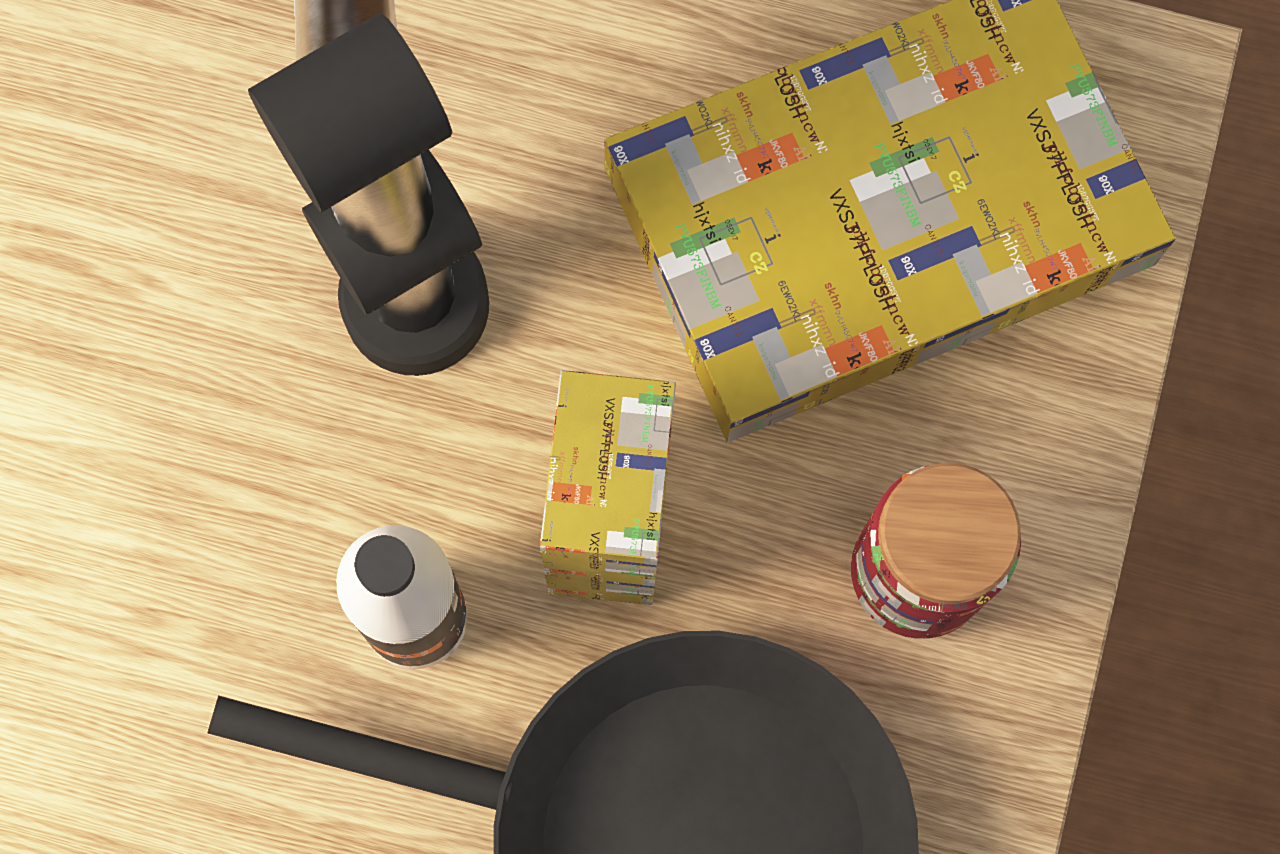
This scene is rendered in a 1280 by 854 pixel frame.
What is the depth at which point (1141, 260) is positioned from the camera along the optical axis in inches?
54.40

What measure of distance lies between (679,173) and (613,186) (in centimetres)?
6.5

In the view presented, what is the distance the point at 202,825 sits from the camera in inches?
52.53

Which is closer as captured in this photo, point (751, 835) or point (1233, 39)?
point (751, 835)

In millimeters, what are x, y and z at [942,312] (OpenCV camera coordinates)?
(178, -67, 1350)

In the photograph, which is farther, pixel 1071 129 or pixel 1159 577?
pixel 1159 577

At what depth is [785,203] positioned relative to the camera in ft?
4.476

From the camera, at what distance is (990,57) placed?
1386 millimetres

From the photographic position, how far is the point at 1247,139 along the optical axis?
2.173m

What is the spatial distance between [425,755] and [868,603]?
27.1cm

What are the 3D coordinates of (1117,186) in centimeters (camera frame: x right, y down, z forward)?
(28.5, -14.3, 136.9)

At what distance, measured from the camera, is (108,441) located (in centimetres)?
138.4

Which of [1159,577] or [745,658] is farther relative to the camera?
[1159,577]

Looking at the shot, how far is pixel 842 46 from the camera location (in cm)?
138.7

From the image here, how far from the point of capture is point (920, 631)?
4.357ft

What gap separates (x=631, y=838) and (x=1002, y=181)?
17.54 inches

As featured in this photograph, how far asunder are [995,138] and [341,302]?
0.403m
